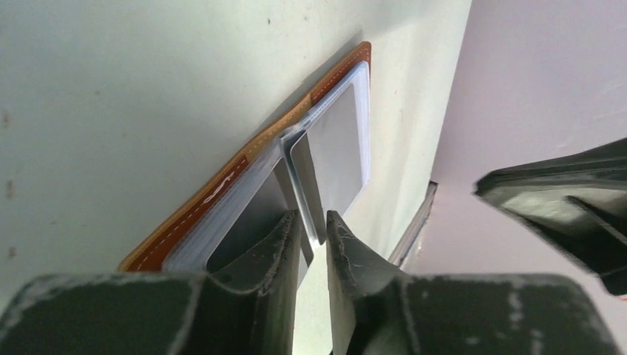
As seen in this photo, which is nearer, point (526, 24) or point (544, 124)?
point (526, 24)

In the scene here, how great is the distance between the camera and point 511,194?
0.145m

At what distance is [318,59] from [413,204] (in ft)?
1.253

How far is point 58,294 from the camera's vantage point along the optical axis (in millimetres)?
32

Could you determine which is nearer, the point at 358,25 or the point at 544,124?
the point at 358,25

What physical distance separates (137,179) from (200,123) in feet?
0.083

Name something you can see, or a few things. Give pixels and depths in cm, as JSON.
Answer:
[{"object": "open holder", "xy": [221, 193], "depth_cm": 11.6}]

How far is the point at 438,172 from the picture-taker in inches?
23.63

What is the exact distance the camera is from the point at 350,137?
17.8cm

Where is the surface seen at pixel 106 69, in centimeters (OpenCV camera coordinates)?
(-4.8, -2.5, 7.3)

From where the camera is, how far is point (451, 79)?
424 millimetres

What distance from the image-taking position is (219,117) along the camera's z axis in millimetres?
107

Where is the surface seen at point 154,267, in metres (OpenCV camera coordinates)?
(-0.051, 0.028, 0.100)

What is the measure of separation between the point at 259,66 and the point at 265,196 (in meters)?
0.049

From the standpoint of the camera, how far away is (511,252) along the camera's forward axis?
1.967 feet

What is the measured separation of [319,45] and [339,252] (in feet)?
0.315

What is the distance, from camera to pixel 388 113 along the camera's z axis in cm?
25.2

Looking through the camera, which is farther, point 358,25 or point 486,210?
point 486,210
